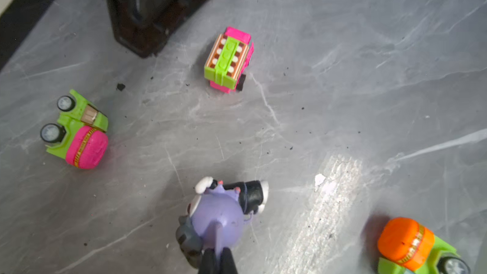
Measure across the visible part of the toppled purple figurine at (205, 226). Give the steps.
Physical span ≈ 5.1 cm
Edge pixels: (183, 253), (242, 182)
Apparent span = sqrt((242 - 183)^2 + (253 - 182)^2) = 92 px
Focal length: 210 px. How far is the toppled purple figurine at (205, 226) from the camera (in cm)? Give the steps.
Distance from the camera = focal length * physical span / apparent span = 210 * 5.1 / 92 = 11.6 cm
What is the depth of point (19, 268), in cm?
15.8
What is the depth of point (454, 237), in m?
0.153
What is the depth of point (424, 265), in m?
0.129
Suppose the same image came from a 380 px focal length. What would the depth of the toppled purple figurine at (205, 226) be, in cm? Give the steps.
Distance from the camera = focal length * physical span / apparent span = 380 * 5.1 / 92 = 21.1 cm
